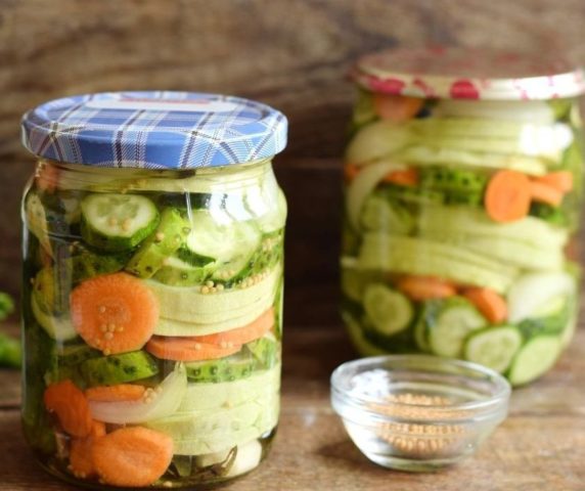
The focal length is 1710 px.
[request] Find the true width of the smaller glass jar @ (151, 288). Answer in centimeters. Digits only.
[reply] 8.2
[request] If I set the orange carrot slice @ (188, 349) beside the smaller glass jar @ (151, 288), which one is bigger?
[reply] smaller glass jar
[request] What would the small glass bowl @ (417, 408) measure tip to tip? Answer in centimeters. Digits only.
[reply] 6.1
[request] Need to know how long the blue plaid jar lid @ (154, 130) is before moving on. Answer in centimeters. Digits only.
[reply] 8.3
